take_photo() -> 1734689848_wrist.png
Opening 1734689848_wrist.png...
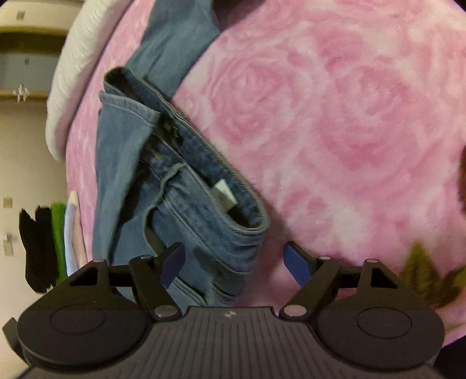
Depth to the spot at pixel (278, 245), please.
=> Approximately 13.8 cm.
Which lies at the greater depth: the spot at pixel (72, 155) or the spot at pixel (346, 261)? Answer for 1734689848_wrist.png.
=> The spot at pixel (72, 155).
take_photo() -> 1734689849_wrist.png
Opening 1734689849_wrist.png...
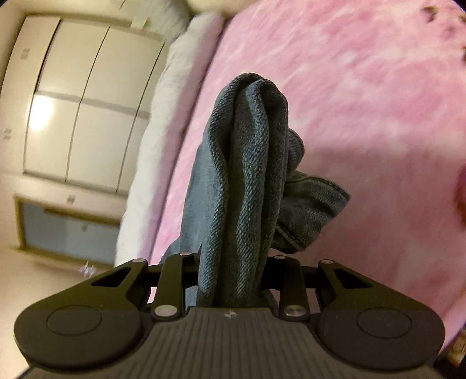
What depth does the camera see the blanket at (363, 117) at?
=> Approximately 18.5 cm.
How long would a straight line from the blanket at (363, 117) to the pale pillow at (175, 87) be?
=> Approximately 80.8 cm.
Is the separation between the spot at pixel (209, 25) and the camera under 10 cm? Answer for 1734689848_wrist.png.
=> No.
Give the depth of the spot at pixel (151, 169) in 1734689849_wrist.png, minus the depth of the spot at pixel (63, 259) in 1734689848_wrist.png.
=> 36.8 cm.
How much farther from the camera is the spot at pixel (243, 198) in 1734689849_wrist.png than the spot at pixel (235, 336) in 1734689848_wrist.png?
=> 3.3 cm.
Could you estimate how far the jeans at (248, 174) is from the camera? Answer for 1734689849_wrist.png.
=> Approximately 8.0 cm.
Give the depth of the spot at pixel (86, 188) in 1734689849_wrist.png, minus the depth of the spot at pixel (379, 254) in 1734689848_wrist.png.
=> 183.7 cm.
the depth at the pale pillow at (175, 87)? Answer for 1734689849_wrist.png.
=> Approximately 79.7 cm.
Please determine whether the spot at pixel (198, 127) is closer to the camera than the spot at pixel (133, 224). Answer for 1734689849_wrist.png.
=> Yes.
